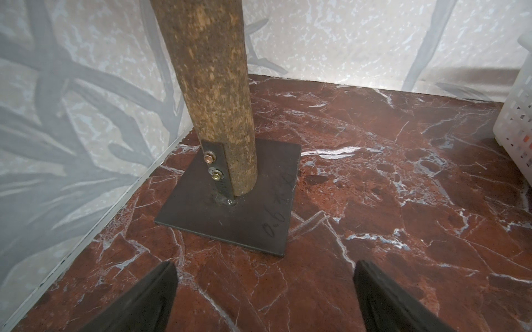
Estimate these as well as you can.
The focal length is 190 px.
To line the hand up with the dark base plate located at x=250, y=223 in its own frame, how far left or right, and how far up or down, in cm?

1.5cm to the left; 4.9cm down

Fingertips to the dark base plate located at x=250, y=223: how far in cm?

About 9.9cm

